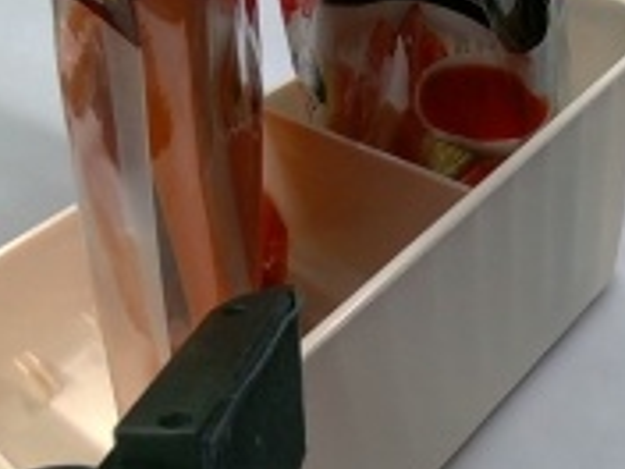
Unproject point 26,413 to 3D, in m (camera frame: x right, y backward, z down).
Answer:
(-0.088, -0.260, 0.057)

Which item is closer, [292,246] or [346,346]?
[346,346]

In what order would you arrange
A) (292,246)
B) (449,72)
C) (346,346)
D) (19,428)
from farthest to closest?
(292,246) > (19,428) > (449,72) > (346,346)

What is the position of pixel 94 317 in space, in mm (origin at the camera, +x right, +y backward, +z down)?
(-71, -274, 28)

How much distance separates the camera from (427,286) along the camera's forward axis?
0.16 m

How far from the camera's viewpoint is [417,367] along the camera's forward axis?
0.17 meters

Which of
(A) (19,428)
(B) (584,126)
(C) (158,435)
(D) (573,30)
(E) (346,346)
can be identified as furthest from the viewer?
(A) (19,428)

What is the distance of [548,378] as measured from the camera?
228 mm

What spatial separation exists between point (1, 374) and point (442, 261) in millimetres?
161

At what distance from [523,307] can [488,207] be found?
47 mm

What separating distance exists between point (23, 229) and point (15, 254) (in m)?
0.11

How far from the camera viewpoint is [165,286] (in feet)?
0.42

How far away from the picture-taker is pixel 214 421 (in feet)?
0.23

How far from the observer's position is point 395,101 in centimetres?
23.1

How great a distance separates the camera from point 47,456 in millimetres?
247

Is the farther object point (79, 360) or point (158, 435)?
point (79, 360)

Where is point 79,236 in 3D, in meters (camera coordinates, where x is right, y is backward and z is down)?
(-0.073, -0.265, 0.001)

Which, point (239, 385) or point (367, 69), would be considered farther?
point (367, 69)

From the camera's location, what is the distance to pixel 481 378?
198mm

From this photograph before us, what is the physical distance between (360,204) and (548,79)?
88 millimetres

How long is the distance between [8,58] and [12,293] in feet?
0.96

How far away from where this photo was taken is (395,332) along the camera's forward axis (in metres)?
0.16

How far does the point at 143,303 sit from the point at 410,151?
0.397 ft
